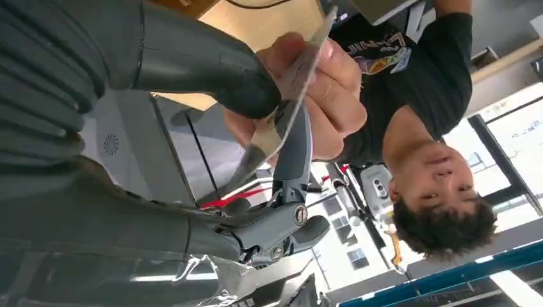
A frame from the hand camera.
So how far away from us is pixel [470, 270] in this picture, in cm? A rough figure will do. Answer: 311 centimeters
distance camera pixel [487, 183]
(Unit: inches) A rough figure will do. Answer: 163 inches
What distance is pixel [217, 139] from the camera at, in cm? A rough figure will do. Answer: 305 centimeters
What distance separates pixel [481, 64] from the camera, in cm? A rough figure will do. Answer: 221 centimeters
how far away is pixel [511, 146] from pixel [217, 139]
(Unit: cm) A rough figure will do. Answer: 416 centimeters
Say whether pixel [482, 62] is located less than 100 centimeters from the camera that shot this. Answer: no
